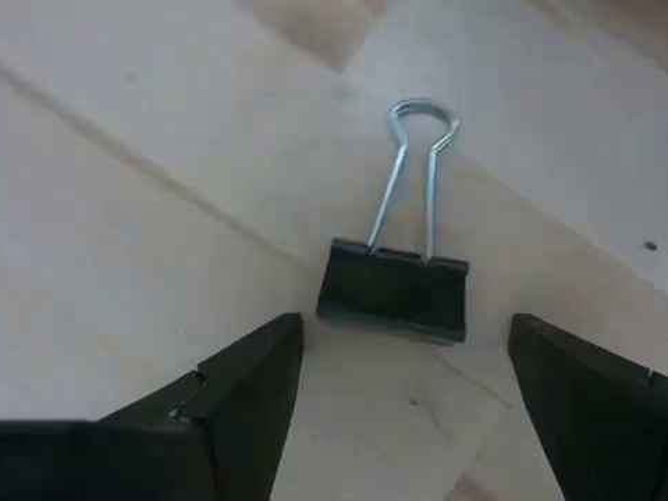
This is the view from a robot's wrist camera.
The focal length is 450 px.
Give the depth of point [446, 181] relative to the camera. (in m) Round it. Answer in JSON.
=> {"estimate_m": 0.10}
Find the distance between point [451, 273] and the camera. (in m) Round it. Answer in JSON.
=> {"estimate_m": 0.10}
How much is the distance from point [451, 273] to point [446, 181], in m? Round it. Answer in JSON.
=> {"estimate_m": 0.02}
